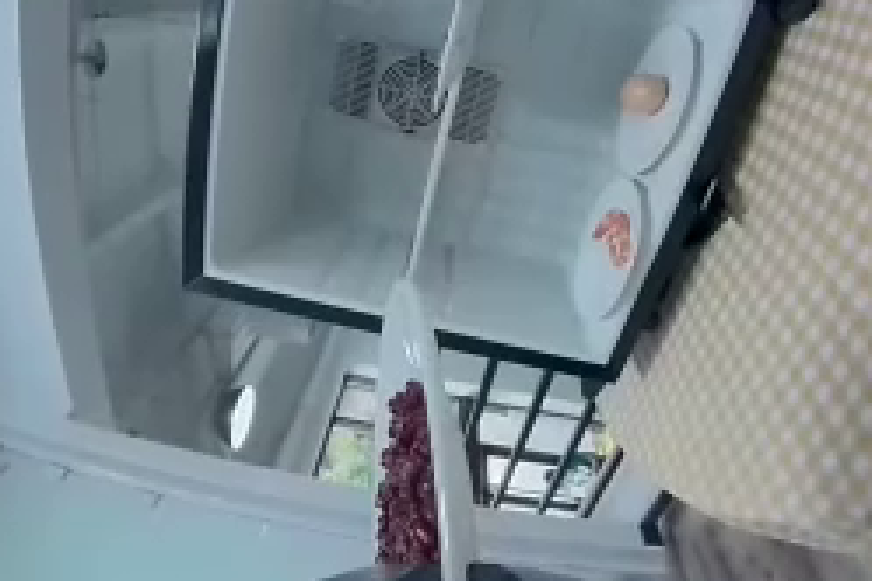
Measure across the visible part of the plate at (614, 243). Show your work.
True size ~ 14.4 cm
Edges: (597, 316), (631, 180)
Size in pixels = sqrt((631 - 597)**2 + (316 - 180)**2) = 140 px
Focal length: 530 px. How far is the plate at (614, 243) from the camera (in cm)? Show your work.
Depth = focal length * true size / size in pixels = 530 * 14.4 / 140 = 54.5 cm
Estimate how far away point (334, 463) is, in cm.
419.1
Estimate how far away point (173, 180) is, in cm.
432.0
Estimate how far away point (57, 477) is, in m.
1.449
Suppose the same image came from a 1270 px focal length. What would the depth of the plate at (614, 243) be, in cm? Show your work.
Depth = focal length * true size / size in pixels = 1270 * 14.4 / 140 = 130.6 cm
